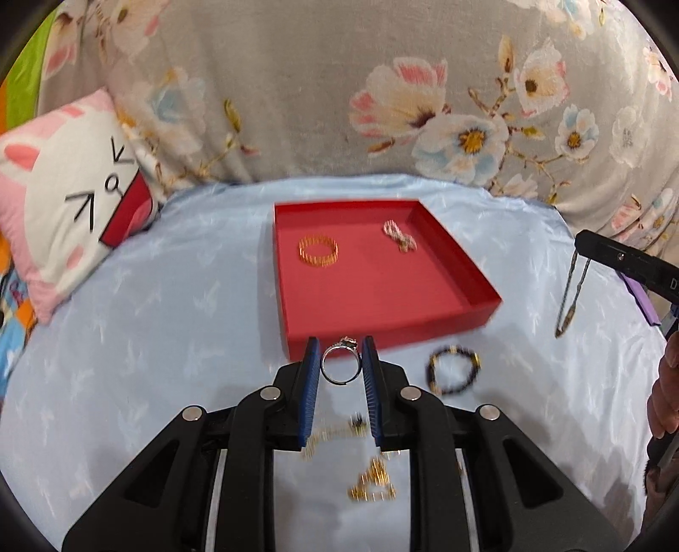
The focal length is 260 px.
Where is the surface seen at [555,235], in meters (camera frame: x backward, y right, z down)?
(-0.498, 0.558, -0.104)

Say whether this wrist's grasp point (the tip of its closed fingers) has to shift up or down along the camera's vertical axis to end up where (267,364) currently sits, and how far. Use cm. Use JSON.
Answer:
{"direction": "down", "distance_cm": 5.2}

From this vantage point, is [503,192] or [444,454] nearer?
[444,454]

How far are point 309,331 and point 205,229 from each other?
0.253 meters

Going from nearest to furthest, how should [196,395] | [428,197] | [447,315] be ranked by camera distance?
[196,395] < [447,315] < [428,197]

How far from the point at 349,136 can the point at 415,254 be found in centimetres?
26.1

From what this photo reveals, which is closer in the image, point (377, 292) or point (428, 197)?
point (377, 292)

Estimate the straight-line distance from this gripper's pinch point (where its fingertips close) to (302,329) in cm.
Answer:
15.1

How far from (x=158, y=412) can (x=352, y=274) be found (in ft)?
0.927

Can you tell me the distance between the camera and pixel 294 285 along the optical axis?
1.047 ft

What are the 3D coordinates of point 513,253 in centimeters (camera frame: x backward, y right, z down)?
(-40.8, 32.4, -4.2)

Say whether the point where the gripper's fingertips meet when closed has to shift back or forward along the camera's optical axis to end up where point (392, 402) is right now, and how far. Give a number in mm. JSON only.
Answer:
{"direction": "back", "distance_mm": 55}

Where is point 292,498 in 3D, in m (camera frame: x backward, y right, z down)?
(-0.144, -0.037, 0.171)

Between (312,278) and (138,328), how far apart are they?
23.4 centimetres

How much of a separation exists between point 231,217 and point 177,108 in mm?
260

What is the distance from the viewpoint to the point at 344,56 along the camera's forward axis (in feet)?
1.050

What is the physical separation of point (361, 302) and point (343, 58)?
39.4cm

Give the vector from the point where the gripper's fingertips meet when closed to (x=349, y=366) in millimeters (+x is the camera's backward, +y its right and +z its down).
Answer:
(-114, 10, 54)

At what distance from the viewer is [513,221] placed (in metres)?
0.469

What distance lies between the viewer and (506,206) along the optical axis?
1.736 ft

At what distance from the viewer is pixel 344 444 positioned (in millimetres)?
185

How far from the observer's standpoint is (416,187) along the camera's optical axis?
1.682ft

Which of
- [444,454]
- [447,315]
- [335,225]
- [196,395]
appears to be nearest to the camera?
[444,454]

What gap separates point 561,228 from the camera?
0.520 m

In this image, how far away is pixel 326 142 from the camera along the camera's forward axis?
1.505ft

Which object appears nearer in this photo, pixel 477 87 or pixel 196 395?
pixel 196 395

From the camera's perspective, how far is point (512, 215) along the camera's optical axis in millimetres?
486
